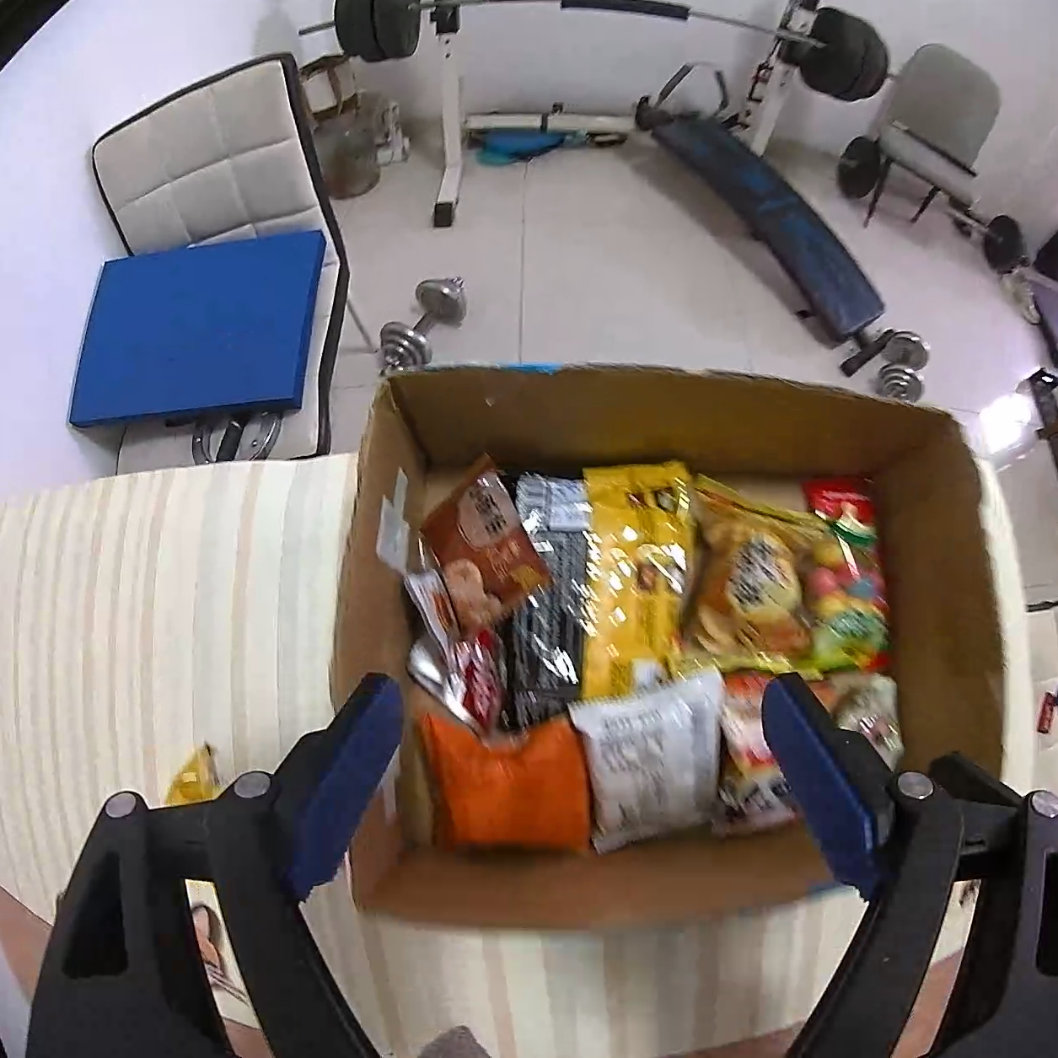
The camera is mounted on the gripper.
If the gripper were directly over the brown biscuit packet near column 487, row 547 but should be over the small yellow packet near column 193, row 776, which way should it shift to correct the error, right or left? Answer: left
For someone opposite the camera, to bring the brown biscuit packet near column 487, row 547 closer to the small yellow packet near column 193, row 776, should I say move it to your left or right? Answer: right
